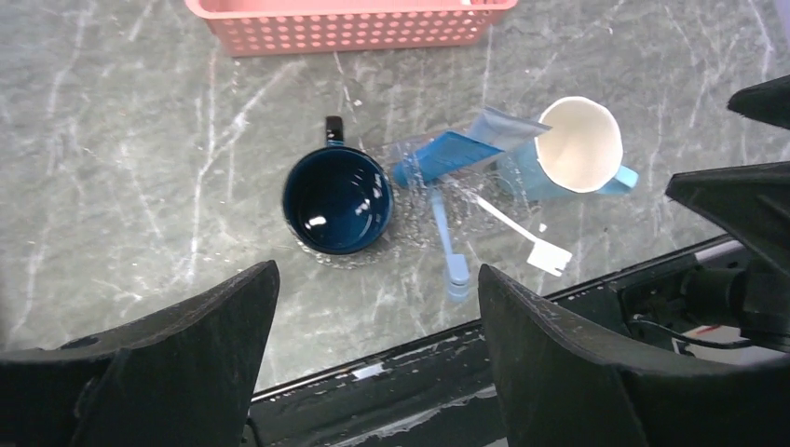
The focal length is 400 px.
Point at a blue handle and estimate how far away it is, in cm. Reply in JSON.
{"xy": [620, 183], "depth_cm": 35.8}
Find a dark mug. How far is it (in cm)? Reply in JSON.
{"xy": [338, 190], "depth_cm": 40.1}
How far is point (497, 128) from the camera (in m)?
0.285
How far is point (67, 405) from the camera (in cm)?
5.5
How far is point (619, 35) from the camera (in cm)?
49.1
